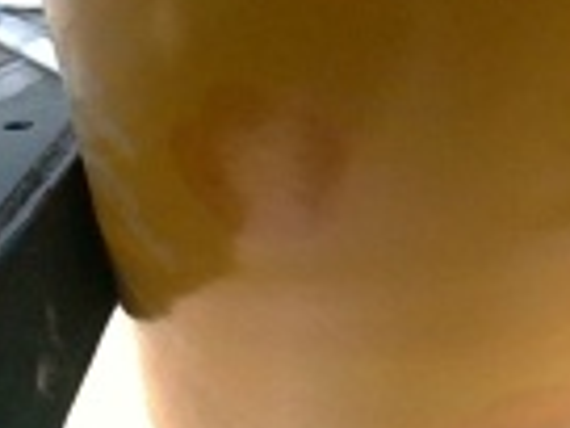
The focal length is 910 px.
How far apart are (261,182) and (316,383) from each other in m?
0.02

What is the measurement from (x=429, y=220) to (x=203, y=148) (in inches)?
0.64

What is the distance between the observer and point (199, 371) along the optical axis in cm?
8.6

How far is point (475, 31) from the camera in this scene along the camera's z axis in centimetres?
4.9

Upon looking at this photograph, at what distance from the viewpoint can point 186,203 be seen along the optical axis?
6.9 cm

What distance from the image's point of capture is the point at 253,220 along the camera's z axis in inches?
2.57

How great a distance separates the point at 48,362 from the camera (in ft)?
0.29

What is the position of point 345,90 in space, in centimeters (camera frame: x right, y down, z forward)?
(0.4, -0.7, 5.4)

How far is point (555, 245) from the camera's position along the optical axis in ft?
0.20

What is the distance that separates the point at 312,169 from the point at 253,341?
2.2 cm

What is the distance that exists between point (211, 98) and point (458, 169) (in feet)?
0.05

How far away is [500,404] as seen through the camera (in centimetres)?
7.6

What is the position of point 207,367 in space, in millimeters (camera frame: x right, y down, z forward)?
(-7, 14, 84)

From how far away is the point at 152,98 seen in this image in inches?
2.46

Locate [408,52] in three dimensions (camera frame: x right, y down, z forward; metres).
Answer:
(0.007, -0.009, 0.051)

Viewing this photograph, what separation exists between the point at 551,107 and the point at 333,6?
0.01m

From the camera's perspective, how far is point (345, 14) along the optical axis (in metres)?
0.05
